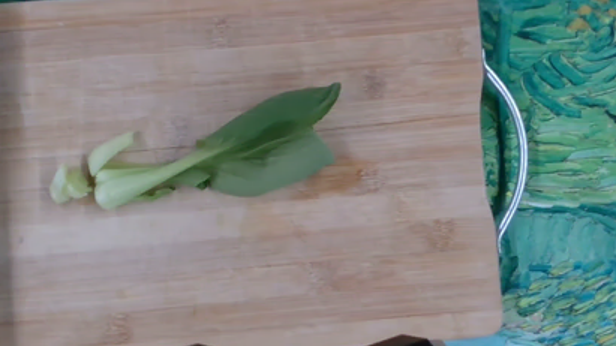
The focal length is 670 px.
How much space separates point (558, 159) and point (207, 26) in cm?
24.8

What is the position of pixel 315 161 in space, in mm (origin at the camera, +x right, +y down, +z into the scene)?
(5, -8, 426)

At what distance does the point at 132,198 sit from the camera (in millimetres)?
425

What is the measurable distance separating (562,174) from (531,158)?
0.078 feet

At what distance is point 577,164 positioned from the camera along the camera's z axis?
455 millimetres

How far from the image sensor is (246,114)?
16.32 inches

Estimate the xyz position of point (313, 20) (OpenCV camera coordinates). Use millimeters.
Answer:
(4, -98, 434)

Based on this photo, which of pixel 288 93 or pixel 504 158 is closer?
pixel 288 93

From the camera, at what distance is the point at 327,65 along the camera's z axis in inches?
17.09

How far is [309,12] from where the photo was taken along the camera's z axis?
434mm

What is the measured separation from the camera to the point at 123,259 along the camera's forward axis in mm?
433

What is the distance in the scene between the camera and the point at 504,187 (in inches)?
17.84

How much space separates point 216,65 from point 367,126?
4.13 inches

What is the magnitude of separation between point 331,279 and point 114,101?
0.180 meters

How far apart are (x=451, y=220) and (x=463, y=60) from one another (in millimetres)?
104

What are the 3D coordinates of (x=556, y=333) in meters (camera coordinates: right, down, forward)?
(0.167, 0.108, 0.458)

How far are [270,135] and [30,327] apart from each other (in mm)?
196

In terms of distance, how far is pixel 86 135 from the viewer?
430mm

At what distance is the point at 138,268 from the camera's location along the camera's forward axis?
1.422 feet

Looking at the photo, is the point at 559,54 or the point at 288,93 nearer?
the point at 288,93

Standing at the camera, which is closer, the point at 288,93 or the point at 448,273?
the point at 288,93
